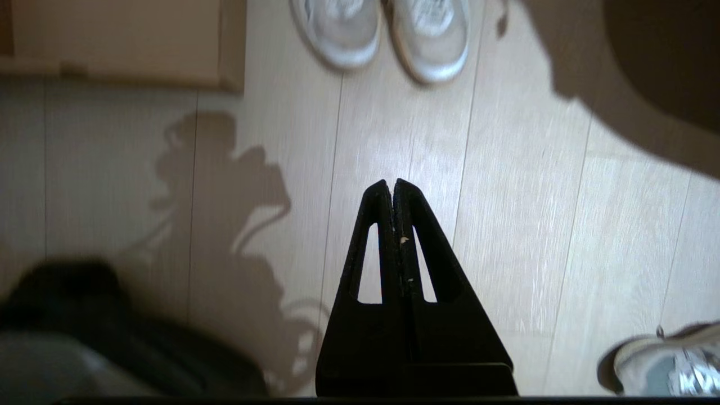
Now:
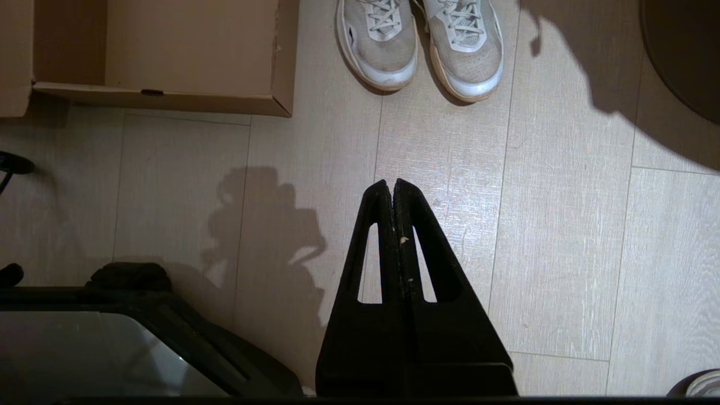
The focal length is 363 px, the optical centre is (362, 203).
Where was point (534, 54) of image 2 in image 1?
[500, 35]
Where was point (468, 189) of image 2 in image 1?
[430, 174]
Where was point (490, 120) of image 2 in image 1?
[454, 103]
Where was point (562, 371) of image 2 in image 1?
[511, 345]
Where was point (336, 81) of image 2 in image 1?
[291, 57]
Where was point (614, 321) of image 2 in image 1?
[560, 298]
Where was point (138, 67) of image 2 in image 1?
[56, 32]
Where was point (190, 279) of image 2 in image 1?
[138, 271]
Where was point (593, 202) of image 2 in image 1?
[548, 188]
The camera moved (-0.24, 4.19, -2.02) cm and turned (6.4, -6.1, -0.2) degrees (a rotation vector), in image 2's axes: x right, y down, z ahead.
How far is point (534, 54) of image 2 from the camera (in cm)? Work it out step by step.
Match in image 1: (500, 35)
Lens distortion: small
Without the rotation = (500, 35) rotated by (-6.4, 6.1, 0.2) degrees = (539, 76)
Disparity in y = 76 - 54 = 22 px
Pixels from centre = 76 - 203 = -127 px
Depth = (focal length * move down - pixels from centre * move ahead) / disparity = (363 * 4.19 - (-127) * (-2.02)) / 22 = (1520.97 - 256.54) / 22 = 1264.43 / 22 = 57.5 cm
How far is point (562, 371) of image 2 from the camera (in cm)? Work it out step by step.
Match in image 1: (511, 345)
Lens distortion: small
Without the rotation = (511, 345) rotated by (-6.4, 6.1, 0.2) degrees = (568, 404)
Disparity in y = 404 - 371 = 33 px
Pixels from centre = 404 - 203 = 201 px
Depth = (focal length * move down - pixels from centre * move ahead) / disparity = (363 * 4.19 - 201 * (-2.02)) / 33 = (1520.97 - (-406.02)) / 33 = 1926.99 / 33 = 58.4 cm
